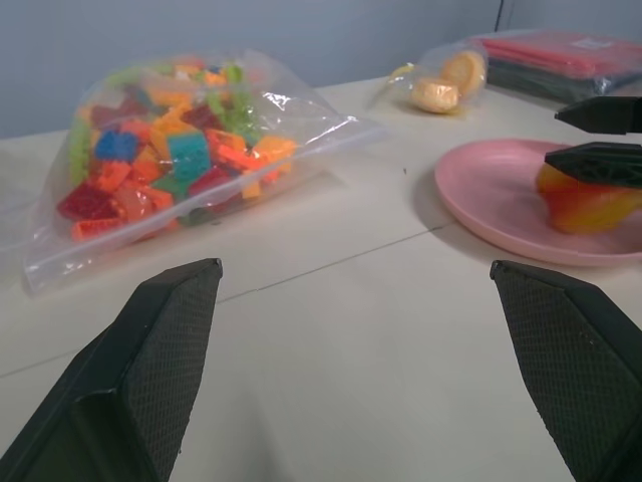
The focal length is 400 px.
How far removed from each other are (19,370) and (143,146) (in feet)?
0.650

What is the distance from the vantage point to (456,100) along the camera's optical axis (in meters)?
0.531

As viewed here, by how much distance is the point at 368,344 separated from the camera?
0.236 m

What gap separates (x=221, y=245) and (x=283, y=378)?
0.134m

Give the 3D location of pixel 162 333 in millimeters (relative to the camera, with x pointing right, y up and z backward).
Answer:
(-27, -16, -66)

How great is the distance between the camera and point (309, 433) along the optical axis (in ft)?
0.632

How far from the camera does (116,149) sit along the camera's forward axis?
342mm

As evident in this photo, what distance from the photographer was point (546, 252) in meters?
0.275

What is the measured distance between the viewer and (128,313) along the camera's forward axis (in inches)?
2.68

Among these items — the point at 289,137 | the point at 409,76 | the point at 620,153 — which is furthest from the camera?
the point at 409,76

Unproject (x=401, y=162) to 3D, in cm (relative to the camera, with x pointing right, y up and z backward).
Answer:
(8.6, 8.6, -42.9)

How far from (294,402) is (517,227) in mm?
231

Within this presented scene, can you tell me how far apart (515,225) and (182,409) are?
31.6 centimetres

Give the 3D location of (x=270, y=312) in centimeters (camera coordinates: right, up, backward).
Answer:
(-3.4, -4.6, -25.9)

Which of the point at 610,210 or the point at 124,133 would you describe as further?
the point at 124,133

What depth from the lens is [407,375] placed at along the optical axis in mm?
217

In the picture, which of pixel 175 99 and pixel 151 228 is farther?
pixel 175 99

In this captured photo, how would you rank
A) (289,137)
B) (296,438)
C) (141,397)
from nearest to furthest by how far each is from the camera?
(141,397)
(296,438)
(289,137)

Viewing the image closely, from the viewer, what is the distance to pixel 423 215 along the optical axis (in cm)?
34.8

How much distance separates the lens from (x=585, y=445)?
2.61 inches

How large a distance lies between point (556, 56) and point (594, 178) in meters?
0.404

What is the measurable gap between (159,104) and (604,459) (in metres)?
0.430

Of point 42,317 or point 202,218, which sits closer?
point 42,317
